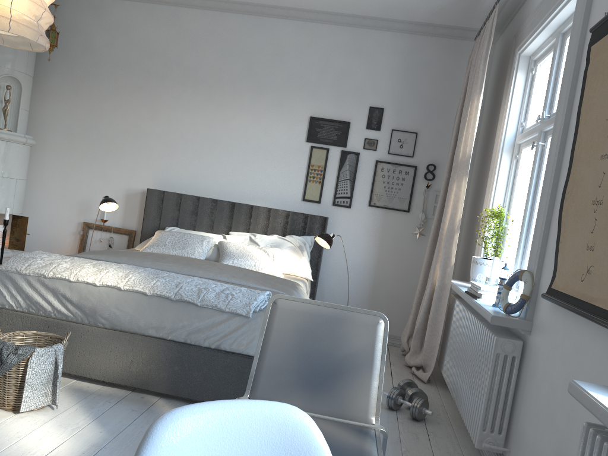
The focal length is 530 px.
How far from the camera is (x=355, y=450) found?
1.48m

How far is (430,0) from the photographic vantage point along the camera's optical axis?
13.2ft

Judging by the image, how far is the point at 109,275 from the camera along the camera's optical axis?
281 centimetres

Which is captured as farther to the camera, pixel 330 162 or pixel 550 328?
pixel 330 162

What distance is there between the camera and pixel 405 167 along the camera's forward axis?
4667 mm

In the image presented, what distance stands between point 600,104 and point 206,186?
11.8 feet

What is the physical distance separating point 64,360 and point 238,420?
2397 millimetres

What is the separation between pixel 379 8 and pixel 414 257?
84.1 inches

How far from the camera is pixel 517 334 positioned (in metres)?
2.61

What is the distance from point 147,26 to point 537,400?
451 cm

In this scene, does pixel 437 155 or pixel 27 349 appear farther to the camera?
pixel 437 155

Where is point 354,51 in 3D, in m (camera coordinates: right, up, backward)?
(0.45, 1.66, -4.69)

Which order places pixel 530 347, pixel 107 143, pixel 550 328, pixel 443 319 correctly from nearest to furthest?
1. pixel 550 328
2. pixel 530 347
3. pixel 443 319
4. pixel 107 143

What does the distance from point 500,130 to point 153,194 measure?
2990 mm

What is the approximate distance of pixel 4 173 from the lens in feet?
14.9

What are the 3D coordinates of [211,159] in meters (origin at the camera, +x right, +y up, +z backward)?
(-0.86, 0.73, -4.90)

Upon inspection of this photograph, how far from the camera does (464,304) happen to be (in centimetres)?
336

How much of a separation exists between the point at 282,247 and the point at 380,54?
193cm

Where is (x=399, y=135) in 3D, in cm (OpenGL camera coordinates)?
(84, 90, -466)

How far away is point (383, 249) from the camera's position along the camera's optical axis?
4.73m

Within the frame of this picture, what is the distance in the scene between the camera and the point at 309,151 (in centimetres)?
478

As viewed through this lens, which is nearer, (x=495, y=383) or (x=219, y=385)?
(x=495, y=383)

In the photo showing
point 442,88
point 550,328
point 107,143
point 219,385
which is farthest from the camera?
point 107,143
